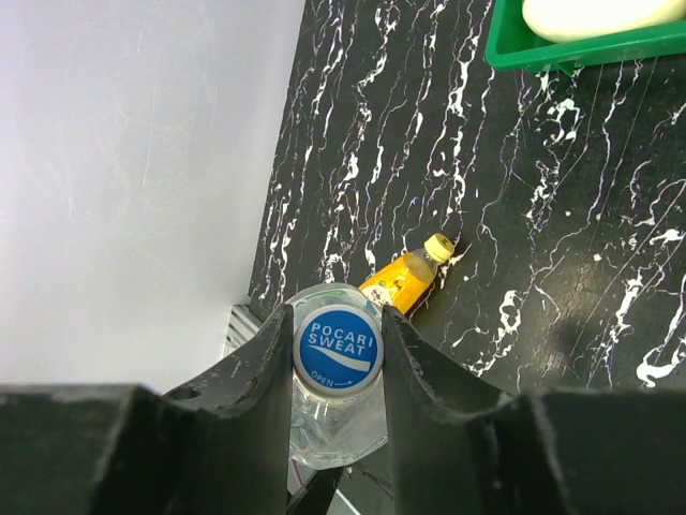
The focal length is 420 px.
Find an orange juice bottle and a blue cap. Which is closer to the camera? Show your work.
Orange juice bottle: pixel (399, 284), depth: about 48.0 cm
Blue cap: pixel (337, 342), depth: about 12.4 cm
Compare the depths: 12.4 < 48.0
Answer: blue cap
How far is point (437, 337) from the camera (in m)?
0.496
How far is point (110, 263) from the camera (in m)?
0.731
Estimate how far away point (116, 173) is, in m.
0.692
